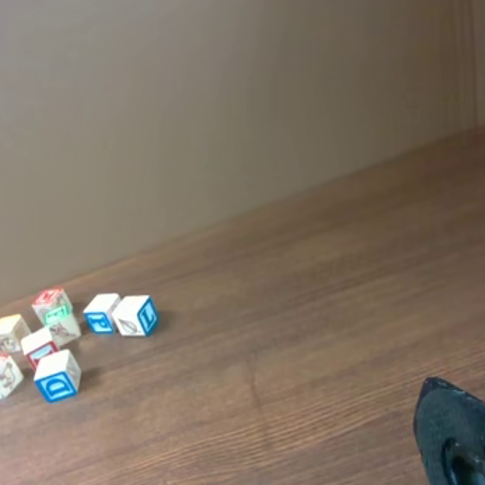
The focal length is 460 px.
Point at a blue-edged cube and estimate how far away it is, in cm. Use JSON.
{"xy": [56, 378], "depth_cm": 40.2}
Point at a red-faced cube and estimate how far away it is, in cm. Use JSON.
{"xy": [38, 344], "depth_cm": 45.1}
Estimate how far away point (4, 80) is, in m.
0.537
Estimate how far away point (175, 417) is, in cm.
34.8
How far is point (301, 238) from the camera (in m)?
0.533
